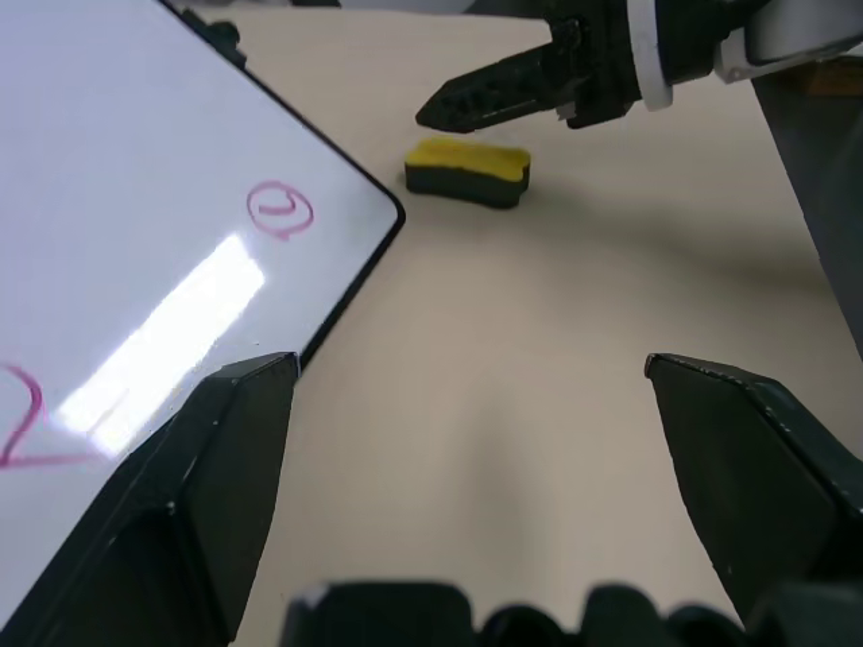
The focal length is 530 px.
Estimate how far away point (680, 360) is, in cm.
9.3
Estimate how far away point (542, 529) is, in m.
0.177
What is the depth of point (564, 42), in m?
0.233
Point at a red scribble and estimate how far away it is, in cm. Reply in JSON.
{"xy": [271, 189], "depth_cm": 21.7}
